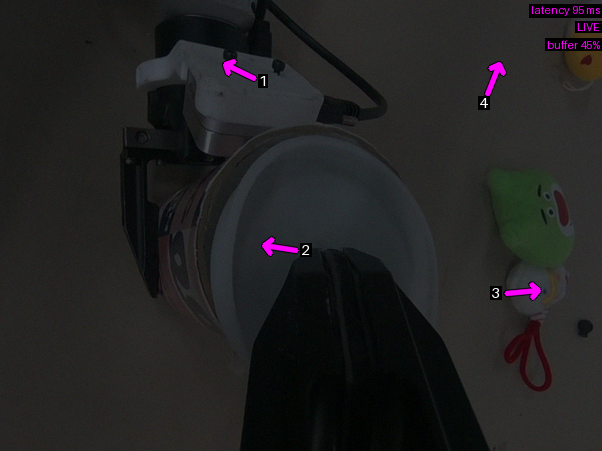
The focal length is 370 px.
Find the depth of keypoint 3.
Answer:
363 mm
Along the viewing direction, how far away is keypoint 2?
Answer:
101 mm
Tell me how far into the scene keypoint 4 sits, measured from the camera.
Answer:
383 mm
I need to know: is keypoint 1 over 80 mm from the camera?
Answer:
yes
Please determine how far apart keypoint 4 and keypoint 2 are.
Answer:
396 mm
